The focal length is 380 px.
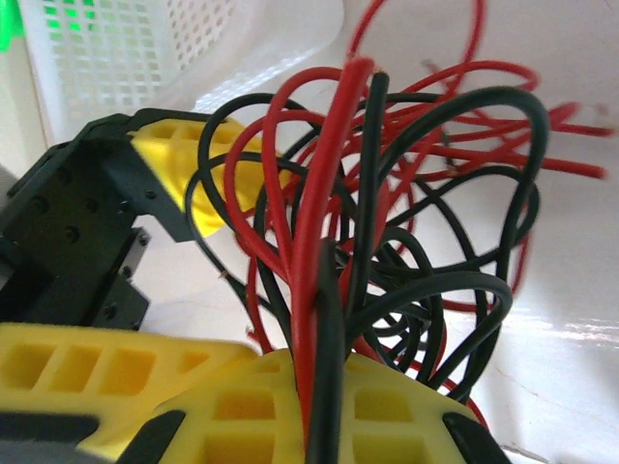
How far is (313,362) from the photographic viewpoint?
0.07 meters

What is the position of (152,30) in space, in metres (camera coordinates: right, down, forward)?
(-0.141, -0.183, 0.341)

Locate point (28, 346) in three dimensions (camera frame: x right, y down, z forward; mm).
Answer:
(-64, 26, 87)

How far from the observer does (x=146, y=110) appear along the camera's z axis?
16.2 cm

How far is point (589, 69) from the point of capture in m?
0.15

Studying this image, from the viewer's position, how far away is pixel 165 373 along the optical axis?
84 millimetres

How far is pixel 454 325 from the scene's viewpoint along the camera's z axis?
21.3cm

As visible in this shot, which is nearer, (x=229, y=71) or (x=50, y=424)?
(x=50, y=424)

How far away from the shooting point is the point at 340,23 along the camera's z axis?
0.23 m

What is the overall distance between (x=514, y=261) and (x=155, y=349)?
0.17 m

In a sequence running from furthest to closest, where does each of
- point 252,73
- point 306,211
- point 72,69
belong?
1. point 72,69
2. point 252,73
3. point 306,211

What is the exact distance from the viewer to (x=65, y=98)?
0.983 ft

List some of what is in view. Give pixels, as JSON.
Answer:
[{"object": "cables", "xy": [324, 193]}]

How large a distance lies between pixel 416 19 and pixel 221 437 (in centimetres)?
21.2

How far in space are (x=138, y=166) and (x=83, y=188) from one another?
0.02 m

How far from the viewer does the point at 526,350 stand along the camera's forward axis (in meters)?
0.19

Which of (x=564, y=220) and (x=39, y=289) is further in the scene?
(x=564, y=220)

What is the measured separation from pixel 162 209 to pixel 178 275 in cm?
26.7
